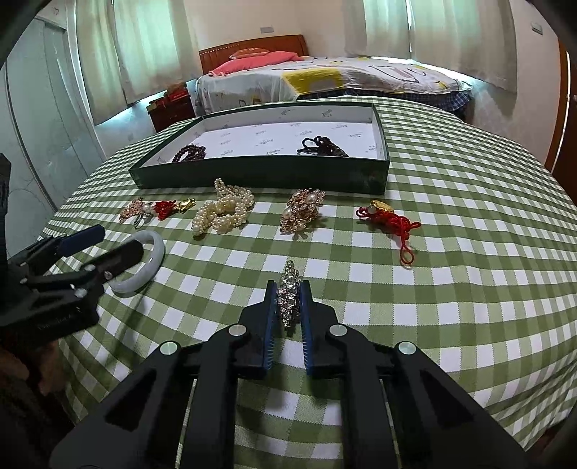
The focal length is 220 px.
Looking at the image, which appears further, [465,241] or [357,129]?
[357,129]

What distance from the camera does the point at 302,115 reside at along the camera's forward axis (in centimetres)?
34.0

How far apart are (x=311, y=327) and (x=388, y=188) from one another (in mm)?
162

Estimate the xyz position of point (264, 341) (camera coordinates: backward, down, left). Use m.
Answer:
(-0.071, 0.038, 0.008)

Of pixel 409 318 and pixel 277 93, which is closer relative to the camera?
pixel 409 318

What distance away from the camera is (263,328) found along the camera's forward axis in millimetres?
78

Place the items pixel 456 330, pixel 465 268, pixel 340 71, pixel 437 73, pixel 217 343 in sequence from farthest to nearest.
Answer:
pixel 437 73 > pixel 340 71 > pixel 465 268 > pixel 456 330 > pixel 217 343

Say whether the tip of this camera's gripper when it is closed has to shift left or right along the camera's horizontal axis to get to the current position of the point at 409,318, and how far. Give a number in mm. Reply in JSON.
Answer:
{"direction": "right", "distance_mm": 67}

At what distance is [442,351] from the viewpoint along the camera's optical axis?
8.7cm

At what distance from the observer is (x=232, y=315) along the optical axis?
12.5 cm

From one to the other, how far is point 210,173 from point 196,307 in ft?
0.467

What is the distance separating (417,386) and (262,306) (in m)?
0.069

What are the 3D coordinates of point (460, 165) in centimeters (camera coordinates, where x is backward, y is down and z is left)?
(-21.1, -8.6, -21.9)

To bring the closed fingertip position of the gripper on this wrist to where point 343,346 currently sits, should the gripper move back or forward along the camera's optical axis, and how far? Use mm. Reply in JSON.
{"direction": "back", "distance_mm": 63}

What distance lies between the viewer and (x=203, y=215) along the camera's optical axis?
7.14 inches

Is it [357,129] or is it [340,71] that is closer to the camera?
[357,129]

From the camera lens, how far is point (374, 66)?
826 millimetres

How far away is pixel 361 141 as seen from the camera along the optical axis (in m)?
0.265

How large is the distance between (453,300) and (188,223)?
8.74 inches

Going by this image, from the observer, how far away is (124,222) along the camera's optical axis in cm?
22.2

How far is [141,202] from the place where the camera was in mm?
241

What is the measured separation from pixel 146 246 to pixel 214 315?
11.2cm

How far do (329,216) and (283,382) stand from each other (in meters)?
0.125

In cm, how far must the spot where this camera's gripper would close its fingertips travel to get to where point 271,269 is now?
2.4

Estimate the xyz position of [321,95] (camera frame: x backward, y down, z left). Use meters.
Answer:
(-0.629, -0.451, -0.109)

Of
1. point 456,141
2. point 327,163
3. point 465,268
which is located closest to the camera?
point 465,268

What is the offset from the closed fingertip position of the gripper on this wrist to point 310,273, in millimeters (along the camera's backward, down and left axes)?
(-11, -10, -13)
